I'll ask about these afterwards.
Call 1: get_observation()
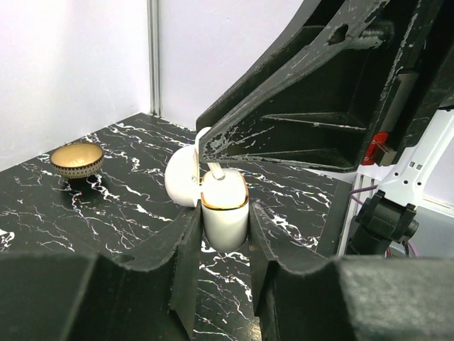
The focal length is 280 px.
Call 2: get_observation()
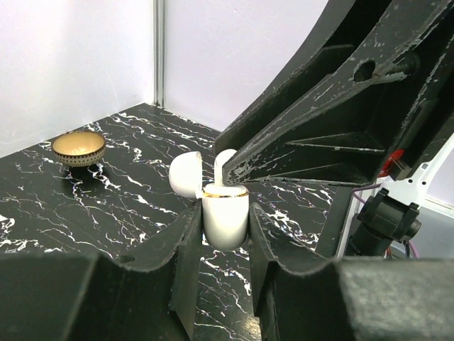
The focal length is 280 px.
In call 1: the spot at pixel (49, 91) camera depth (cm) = 67.1
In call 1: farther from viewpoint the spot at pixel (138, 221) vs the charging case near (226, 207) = spot at pixel (138, 221)
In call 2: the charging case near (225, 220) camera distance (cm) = 12.4
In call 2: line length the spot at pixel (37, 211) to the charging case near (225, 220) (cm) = 53.9
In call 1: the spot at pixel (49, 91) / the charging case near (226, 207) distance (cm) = 73.4
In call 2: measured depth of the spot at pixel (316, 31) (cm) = 13.5
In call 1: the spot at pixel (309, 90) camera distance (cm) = 12.7
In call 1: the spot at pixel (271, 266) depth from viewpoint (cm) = 7.1
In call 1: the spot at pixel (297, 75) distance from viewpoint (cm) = 11.5
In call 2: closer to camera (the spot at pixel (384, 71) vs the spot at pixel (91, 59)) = spot at pixel (384, 71)
